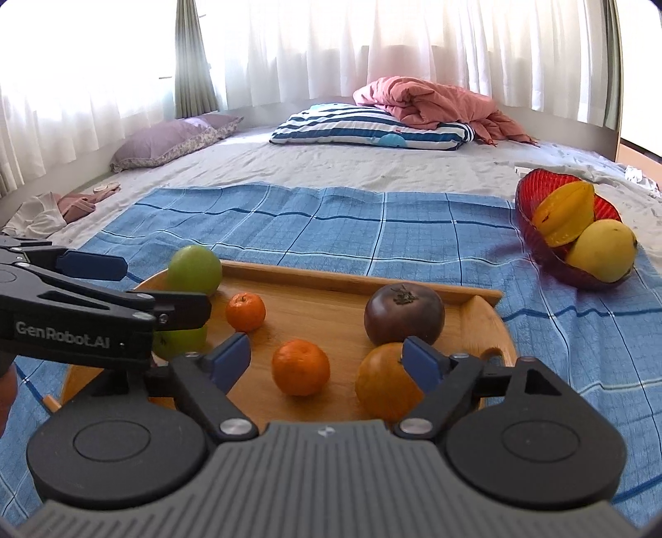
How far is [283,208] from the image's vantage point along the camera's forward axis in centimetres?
52.0

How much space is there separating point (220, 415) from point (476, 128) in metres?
1.27

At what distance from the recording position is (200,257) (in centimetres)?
29.9

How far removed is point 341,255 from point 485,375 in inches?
12.36

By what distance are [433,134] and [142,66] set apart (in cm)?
143.9

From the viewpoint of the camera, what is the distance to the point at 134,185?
0.87 metres

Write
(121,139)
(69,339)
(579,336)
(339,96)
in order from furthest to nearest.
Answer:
(339,96)
(121,139)
(579,336)
(69,339)

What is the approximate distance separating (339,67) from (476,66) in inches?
27.13

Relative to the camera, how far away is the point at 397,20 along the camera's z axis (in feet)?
3.71

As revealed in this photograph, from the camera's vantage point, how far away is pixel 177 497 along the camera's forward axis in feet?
0.11

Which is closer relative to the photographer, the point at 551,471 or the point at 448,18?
the point at 551,471

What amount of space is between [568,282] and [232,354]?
0.38m

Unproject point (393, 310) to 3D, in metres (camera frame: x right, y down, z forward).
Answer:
(0.051, 0.036, 0.233)

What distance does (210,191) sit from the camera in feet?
1.96

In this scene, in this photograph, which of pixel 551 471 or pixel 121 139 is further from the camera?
pixel 121 139

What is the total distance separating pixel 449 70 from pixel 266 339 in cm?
153.7

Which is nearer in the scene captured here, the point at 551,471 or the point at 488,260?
the point at 551,471

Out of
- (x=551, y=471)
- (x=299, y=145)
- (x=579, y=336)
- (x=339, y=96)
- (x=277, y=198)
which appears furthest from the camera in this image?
(x=339, y=96)

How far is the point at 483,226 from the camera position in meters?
0.43

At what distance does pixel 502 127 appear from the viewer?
1.12 metres

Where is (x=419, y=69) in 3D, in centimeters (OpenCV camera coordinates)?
(44.5, -95.0, 124.4)

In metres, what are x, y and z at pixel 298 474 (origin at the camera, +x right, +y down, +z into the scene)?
(-0.005, 0.036, 0.044)

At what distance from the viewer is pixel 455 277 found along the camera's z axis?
0.33 meters
